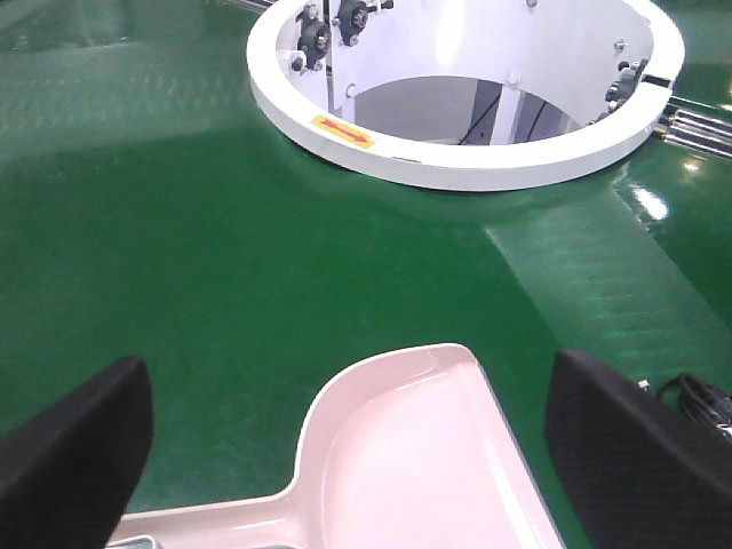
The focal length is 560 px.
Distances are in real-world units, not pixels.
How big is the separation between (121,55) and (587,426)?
0.896 metres

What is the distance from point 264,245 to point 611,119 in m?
0.416

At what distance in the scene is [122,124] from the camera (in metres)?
0.715

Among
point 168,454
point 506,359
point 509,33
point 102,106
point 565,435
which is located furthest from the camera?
point 509,33

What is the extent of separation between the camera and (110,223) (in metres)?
0.587

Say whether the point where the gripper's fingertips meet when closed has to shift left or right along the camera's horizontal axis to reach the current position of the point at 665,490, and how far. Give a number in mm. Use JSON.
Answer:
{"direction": "right", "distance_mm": 43}

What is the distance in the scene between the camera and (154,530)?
304 millimetres

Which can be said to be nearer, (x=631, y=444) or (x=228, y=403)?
(x=631, y=444)

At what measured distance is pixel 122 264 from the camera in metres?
0.546

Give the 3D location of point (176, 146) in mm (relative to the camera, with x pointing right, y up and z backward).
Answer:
(-210, 123, -682)

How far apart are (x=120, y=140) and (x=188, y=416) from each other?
1.300ft

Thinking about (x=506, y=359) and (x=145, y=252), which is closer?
(x=506, y=359)

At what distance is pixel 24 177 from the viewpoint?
2.093ft

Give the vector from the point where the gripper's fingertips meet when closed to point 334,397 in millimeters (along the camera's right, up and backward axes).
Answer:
(-12, -74, -278)

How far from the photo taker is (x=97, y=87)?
779 mm

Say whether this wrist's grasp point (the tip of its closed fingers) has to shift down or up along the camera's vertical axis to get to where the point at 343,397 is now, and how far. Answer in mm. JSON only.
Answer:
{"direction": "down", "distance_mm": 77}

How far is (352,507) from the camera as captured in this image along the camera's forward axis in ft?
1.267

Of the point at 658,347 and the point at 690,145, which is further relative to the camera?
the point at 690,145

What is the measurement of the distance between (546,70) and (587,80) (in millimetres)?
110

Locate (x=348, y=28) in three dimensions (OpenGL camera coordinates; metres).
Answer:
(-0.005, 0.384, -0.984)

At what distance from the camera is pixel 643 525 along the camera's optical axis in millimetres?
87

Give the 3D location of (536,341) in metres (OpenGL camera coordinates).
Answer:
(0.157, -0.078, -0.480)

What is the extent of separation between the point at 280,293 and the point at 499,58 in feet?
2.540

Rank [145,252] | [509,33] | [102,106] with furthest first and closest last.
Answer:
1. [509,33]
2. [102,106]
3. [145,252]

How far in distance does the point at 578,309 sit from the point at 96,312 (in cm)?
42.8

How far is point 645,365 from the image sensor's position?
0.466 m

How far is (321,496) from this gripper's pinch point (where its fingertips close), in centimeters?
30.2
